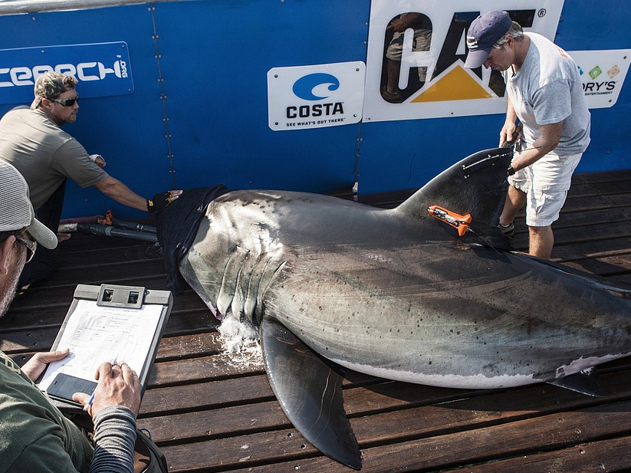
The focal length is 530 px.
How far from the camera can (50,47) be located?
4271mm

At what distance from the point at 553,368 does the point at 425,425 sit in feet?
2.87

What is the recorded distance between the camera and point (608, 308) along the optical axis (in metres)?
3.44

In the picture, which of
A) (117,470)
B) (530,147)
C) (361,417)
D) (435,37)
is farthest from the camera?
(435,37)

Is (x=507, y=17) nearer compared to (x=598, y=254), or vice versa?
(x=507, y=17)

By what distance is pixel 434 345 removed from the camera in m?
3.28

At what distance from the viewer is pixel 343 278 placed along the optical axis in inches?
135

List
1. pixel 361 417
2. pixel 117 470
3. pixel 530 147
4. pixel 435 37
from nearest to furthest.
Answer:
pixel 117 470
pixel 361 417
pixel 530 147
pixel 435 37

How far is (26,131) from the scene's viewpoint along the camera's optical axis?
411 centimetres

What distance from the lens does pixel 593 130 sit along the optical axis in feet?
19.1

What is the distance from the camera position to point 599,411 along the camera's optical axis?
3.33 metres

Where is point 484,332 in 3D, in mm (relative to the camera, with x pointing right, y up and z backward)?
(1023, -583, -3284)

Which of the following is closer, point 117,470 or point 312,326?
point 117,470

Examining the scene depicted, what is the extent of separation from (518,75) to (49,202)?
12.6 feet

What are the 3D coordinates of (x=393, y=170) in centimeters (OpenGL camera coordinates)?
(82, 69, -568)

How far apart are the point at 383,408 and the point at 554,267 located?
1.46 metres

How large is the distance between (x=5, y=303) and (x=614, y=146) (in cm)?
620

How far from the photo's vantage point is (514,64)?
3897mm

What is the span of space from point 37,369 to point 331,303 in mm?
1746

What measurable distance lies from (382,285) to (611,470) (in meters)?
1.59

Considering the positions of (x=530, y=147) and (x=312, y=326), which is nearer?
(x=312, y=326)

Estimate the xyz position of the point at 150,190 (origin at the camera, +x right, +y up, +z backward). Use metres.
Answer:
(-1.64, 0.46, -5.21)

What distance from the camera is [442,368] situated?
3.31 m
